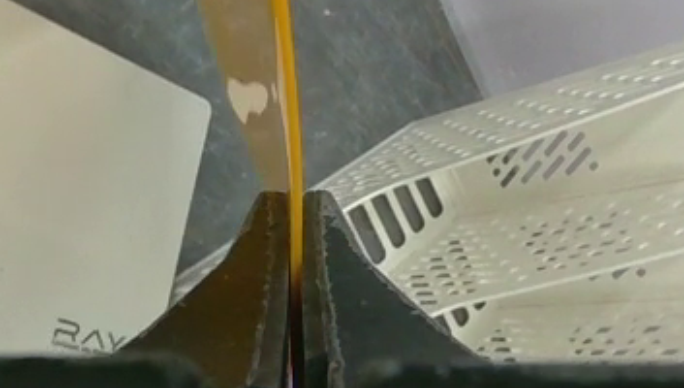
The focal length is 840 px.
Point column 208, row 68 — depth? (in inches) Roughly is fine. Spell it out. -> Twenty-one inches.
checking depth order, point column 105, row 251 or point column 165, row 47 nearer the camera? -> Point column 105, row 251.
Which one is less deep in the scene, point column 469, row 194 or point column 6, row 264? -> Point column 6, row 264.
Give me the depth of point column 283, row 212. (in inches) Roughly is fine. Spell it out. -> Five inches.
